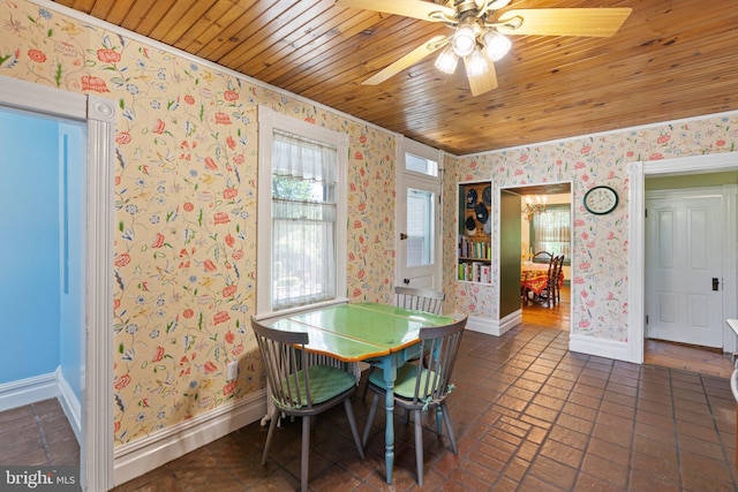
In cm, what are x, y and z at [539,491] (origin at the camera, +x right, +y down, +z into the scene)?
(91, 132, 180)

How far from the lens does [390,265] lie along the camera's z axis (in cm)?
369

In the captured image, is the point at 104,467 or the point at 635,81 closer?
the point at 104,467

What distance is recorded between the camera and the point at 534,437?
228cm

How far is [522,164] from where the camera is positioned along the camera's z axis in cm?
434

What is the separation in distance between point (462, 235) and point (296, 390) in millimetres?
3719

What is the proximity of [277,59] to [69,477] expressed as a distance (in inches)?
109

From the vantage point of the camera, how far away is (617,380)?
10.4 feet

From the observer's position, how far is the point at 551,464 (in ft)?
6.59

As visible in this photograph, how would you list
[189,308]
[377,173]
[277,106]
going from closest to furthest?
[189,308] < [277,106] < [377,173]

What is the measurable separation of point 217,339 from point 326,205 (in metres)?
1.40

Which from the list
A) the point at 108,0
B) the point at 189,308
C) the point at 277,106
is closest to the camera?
the point at 108,0

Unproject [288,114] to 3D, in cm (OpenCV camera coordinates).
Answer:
(-65, -106, 270)

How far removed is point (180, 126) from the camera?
6.89 feet

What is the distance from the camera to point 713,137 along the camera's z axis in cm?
319

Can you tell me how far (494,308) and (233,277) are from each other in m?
3.52

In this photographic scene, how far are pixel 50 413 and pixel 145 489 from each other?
141cm

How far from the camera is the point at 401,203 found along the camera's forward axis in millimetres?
3805

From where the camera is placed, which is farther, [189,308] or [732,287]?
[732,287]

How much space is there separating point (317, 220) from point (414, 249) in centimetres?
156

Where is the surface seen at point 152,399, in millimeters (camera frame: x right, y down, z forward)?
(-1292, 916, 2002)

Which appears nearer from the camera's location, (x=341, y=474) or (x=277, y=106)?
(x=341, y=474)

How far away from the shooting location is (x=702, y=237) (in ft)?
13.3
